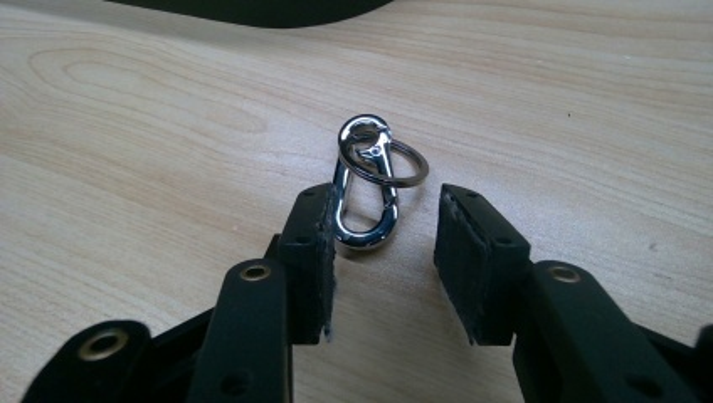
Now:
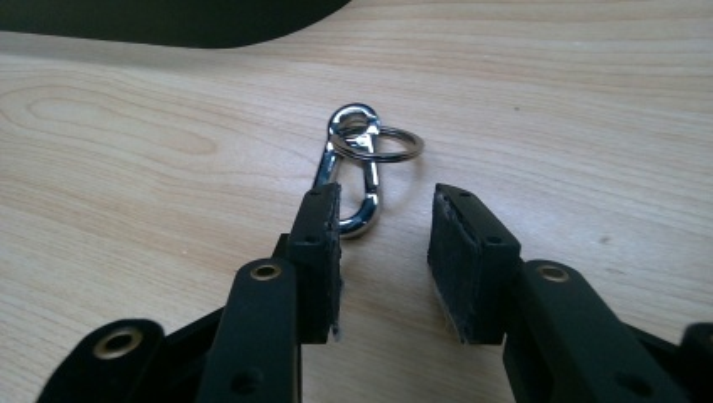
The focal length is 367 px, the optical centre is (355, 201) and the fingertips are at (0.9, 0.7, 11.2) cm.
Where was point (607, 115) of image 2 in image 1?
[656, 128]
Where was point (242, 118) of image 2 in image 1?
[294, 99]
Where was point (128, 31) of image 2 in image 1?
[175, 0]
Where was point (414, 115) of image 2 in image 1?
[468, 112]
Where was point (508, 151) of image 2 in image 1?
[561, 155]
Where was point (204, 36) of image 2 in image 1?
[254, 13]
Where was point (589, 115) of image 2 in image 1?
[639, 126]
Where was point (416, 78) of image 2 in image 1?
[470, 76]
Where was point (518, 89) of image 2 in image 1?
[571, 96]
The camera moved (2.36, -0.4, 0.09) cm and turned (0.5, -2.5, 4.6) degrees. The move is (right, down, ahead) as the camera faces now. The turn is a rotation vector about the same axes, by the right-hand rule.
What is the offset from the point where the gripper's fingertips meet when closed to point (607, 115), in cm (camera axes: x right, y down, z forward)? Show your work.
In image 1: (656, 128)
Lens distortion: small
With the camera's turn undone = (656, 128) rotated by (-0.5, 2.5, -4.6) degrees = (676, 103)
Disparity in x = 676 - 607 = 69 px
Pixels from centre = 676 - 355 = 321 px
Depth = (focal length * move right - pixels from centre * move ahead) / disparity = (367 * 2.36 - 321 * 0.09) / 69 = (866.12 - 28.89) / 69 = 837.23 / 69 = 12.1 cm
Right of the camera = (x - centre x) * depth / focal length = (607 - 355) * 12.1 / 367 = 8.3 cm
Down from the camera = (y - centre y) * depth / focal length = (115 - 201) * 12.1 / 367 = -2.8 cm
From the fingertips = (right, down, depth) - fingertips = (8.3, -2.8, 12.1) - (0.9, 0.7, 11.2) = (7.4, -3.5, 0.9) cm
If I closed now, would that point be between the fingertips? no
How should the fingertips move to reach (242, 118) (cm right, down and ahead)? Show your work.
In image 1: (294, 99)
Lens distortion: small
With the camera's turn undone = (294, 99) rotated by (-0.5, 2.5, -4.6) degrees = (303, 108)
Disparity in x = 303 - 242 = 61 px
Pixels from centre = 303 - 355 = -52 px
Depth = (focal length * move right - pixels from centre * move ahead) / disparity = (367 * 2.36 - (-52) * 0.09) / 61 = (866.12 - (-4.68)) / 61 = 870.8 / 61 = 14.3 cm
Right of the camera = (x - centre x) * depth / focal length = (242 - 355) * 14.3 / 367 = -4.4 cm
Down from the camera = (y - centre y) * depth / focal length = (118 - 201) * 14.3 / 367 = -3.2 cm
From the fingertips = (right, down, depth) - fingertips = (-4.4, -3.2, 14.3) - (0.9, 0.7, 11.2) = (-5.3, -3.9, 3.1) cm
If I closed now, would that point be between the fingertips? no
